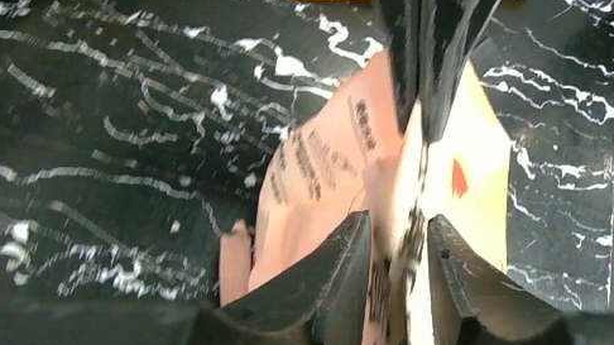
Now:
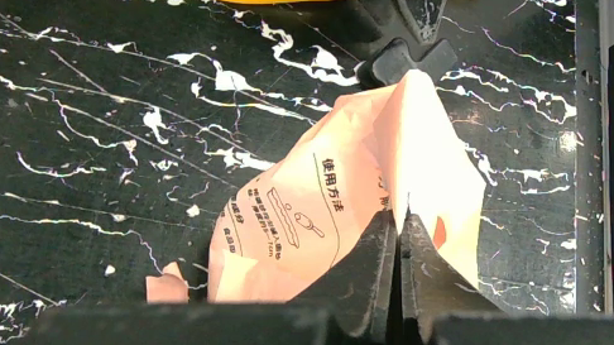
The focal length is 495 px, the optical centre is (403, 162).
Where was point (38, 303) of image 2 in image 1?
[113, 251]
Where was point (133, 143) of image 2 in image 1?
[201, 117]
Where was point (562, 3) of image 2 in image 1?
[607, 9]
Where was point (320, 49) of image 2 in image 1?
[371, 42]
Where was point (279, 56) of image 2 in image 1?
[334, 46]
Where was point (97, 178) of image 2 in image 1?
[169, 146]
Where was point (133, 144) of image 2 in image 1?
[201, 118]
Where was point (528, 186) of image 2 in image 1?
[566, 181]
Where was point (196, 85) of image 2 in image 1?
[259, 68]
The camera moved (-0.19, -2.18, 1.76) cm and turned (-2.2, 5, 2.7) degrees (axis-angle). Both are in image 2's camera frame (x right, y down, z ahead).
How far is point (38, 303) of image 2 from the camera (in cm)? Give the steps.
In image 1: (113, 251)
Lens distortion: small
Without the rotation = (113, 251) rotated by (2.2, -5, -2.7) degrees = (58, 251)
Parallax in y = 251 − 303 = -52 px
Pixels from centre = 251 − 162 = 89 px
Depth = (focal length × move down − pixels from centre × move ahead) ÷ parallax = (495 × (-2.18) − 89 × 1.76) ÷ (-52) = (-1079.1 − 156.64) ÷ (-52) = -1235.74 ÷ (-52) = 23.8 cm
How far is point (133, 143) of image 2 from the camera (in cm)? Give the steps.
In image 1: (201, 117)
Lens distortion: small
Without the rotation = (201, 117) rotated by (2.2, -5, -2.7) degrees = (145, 107)
Parallax in y = 107 − 143 = -36 px
Pixels from centre = 107 − 162 = -55 px
Depth = (focal length × move down − pixels from centre × move ahead) ÷ parallax = (495 × (-2.18) − (-55) × 1.76) ÷ (-36) = (-1079.1 − (-96.8)) ÷ (-36) = -982.3 ÷ (-36) = 27.3 cm
